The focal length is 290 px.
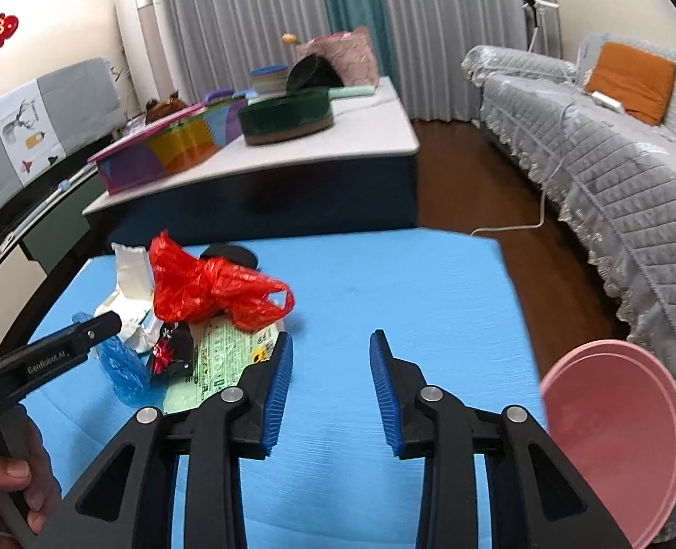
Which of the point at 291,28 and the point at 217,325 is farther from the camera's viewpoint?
the point at 291,28

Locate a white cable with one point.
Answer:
(509, 228)

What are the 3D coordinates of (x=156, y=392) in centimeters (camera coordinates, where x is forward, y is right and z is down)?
(21.2, -16.5, 10.9)

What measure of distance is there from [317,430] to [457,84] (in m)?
2.180

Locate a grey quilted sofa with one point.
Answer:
(613,173)

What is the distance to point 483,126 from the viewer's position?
52.57 inches

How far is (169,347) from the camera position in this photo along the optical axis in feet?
0.721

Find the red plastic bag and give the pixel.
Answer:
(207, 287)

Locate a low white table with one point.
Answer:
(330, 150)

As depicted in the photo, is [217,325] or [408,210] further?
[408,210]

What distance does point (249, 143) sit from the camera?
1.256ft

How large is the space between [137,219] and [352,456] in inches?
17.55

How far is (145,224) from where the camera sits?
15.09 inches

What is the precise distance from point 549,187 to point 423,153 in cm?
75.2

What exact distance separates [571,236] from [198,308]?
1030 mm

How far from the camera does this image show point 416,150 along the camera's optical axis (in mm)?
273

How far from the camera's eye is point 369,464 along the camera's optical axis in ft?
0.515

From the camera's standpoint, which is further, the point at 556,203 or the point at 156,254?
the point at 556,203

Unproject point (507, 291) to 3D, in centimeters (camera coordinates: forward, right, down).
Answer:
(24.0, 16.0, 1.6)

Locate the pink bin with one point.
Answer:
(613,438)

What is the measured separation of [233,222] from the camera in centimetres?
35.6

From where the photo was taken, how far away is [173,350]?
8.65 inches
